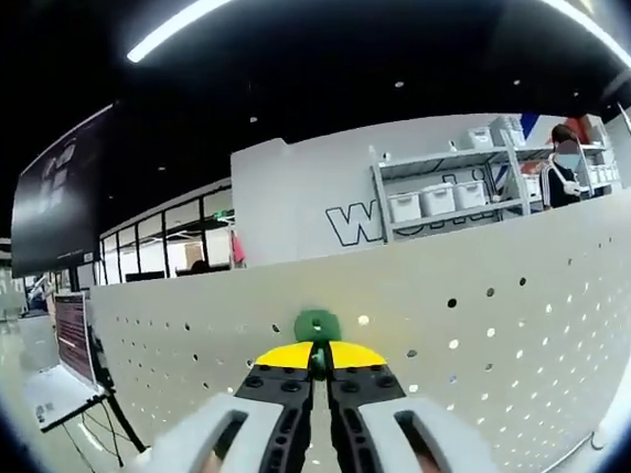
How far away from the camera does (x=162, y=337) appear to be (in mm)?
154

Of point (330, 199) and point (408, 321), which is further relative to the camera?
point (330, 199)

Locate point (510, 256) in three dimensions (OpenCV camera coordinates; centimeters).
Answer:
(11.2, 1.2, 9.9)

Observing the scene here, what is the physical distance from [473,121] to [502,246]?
3332 mm

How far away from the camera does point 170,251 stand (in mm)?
3717

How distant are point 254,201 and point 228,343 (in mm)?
2709

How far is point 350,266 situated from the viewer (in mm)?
121

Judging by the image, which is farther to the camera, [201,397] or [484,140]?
[484,140]

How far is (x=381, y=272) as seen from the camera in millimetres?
117

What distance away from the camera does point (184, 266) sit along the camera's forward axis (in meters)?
3.638

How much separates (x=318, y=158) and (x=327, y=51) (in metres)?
1.315

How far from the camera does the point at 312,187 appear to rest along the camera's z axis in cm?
270.8

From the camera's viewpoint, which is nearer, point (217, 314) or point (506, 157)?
point (217, 314)

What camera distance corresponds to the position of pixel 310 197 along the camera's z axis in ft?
8.873

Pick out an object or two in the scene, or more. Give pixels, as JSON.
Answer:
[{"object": "white pegboard", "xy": [524, 325]}]

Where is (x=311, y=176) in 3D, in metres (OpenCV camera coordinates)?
(-0.046, -0.709, 2.720)

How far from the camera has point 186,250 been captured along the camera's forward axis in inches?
143.89

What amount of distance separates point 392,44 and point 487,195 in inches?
78.08
